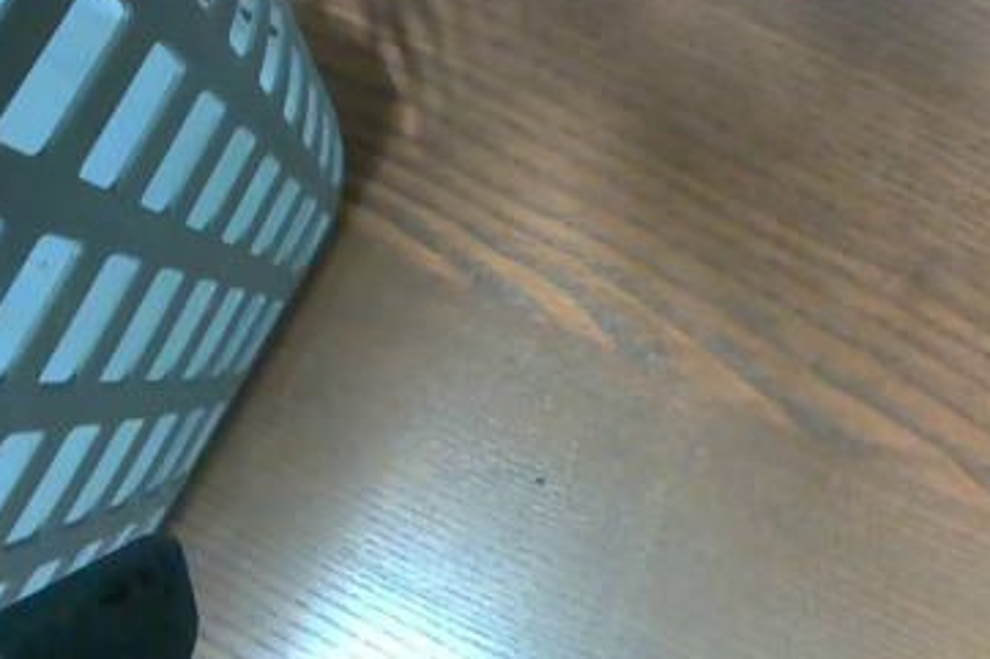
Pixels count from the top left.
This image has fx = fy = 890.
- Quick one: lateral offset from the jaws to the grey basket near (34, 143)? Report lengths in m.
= 0.081 to the left
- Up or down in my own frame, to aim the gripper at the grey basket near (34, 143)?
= up
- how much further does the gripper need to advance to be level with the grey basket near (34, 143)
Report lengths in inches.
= 1.9
